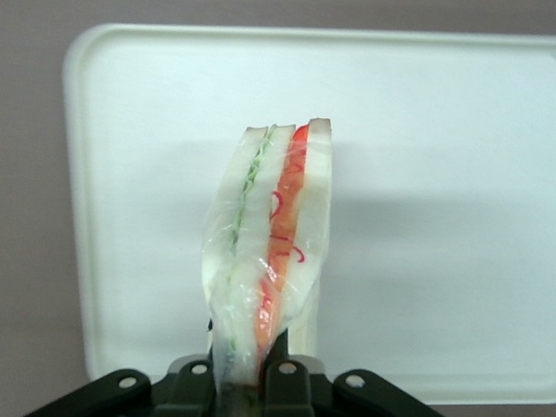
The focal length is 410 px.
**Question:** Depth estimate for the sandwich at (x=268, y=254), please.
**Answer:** 13.6cm

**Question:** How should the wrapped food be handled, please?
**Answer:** Gently, without squashing it.

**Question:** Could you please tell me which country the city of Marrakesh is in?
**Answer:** Marrakesh is in Morocco.

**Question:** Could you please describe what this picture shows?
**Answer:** A black gripper is holding a wrapped sandwich with green and red fillings over a white tray on a greyish-brown surface.

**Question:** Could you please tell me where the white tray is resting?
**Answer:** The white tray is on a greyish-brown surface.

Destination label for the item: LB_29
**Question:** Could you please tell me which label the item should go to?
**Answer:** The item should go to LB_29.

